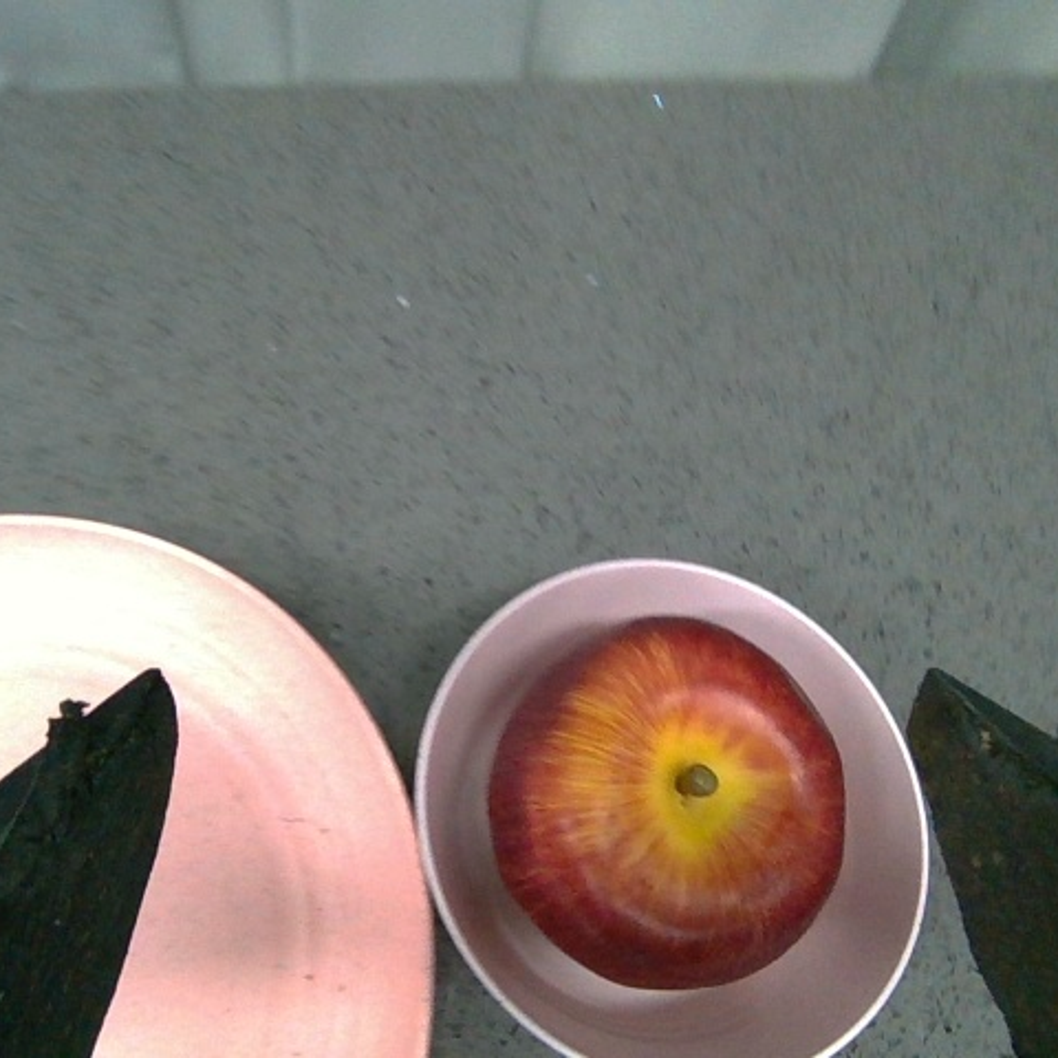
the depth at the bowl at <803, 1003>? 8.0 inches
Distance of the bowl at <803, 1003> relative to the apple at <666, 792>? 2.8 inches
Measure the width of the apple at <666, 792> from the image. 3.0 inches
